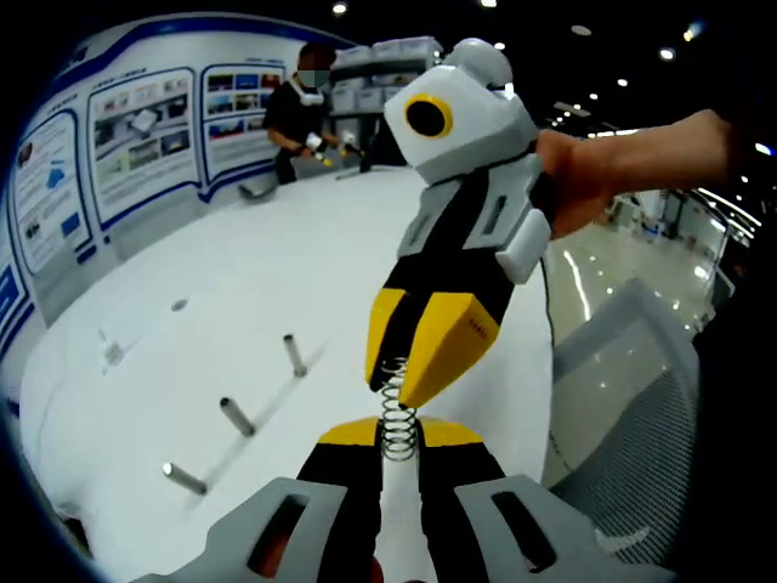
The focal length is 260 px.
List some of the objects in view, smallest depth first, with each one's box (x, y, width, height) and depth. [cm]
silver metal cylinder: [220, 397, 35, 40]; 17.7 cm
silver metal cylinder: [283, 334, 24, 44]; 27.0 cm
white storage bin: [357, 87, 27, 24]; 199.3 cm
white storage bin: [331, 86, 27, 27]; 206.5 cm
white storage bin: [334, 77, 33, 13]; 228.6 cm
white storage bin: [373, 72, 46, 14]; 265.9 cm

